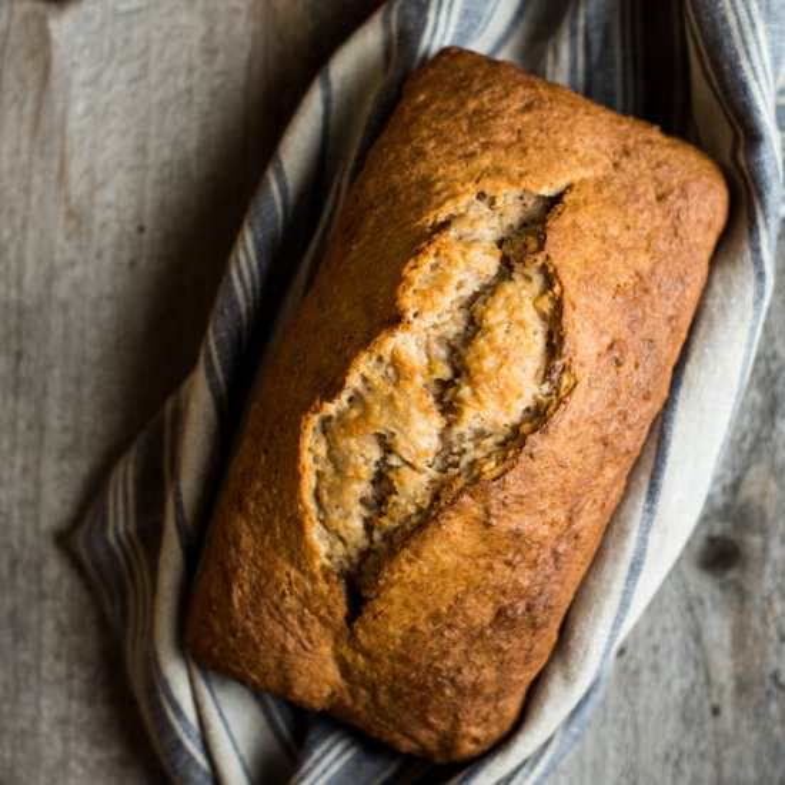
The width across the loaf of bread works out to 12.0 centimetres.
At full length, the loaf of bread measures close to 22.0 centimetres.
